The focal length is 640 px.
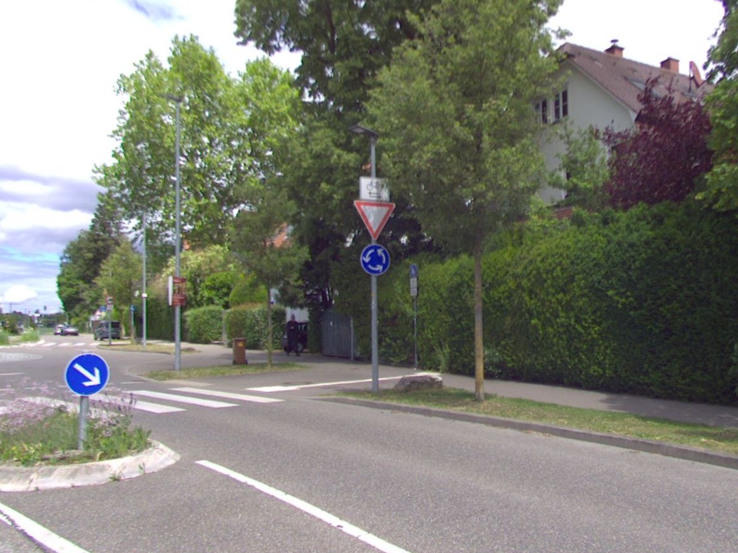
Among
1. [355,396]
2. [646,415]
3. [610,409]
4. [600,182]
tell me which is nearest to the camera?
[646,415]

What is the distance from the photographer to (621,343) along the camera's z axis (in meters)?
12.4

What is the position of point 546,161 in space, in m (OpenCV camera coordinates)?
(2.80, -1.77, 9.89)

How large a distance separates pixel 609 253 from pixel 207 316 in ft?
106

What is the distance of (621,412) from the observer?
407 inches

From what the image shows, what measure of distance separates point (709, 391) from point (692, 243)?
2.62m

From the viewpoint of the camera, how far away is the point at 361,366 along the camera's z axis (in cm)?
2189

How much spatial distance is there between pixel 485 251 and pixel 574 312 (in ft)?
11.8

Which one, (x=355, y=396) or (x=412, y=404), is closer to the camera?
(x=412, y=404)

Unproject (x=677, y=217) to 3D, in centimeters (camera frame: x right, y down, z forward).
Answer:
(609, -115, 1207)

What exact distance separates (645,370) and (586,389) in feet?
5.69

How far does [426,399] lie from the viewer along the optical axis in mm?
11405

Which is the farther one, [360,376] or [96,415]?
[360,376]

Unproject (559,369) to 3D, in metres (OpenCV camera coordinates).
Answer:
(4.32, 2.04, 13.97)

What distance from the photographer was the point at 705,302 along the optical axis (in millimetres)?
10831

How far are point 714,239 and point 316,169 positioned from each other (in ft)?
43.9

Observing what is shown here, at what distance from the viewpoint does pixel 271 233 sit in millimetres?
19758

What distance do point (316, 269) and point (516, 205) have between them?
606 inches

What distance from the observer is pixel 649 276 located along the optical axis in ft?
38.9

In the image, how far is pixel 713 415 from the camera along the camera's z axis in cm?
957

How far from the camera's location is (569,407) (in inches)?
431

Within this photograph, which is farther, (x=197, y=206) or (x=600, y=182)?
(x=197, y=206)

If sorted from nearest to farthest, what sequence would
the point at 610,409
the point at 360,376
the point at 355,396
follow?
the point at 610,409
the point at 355,396
the point at 360,376
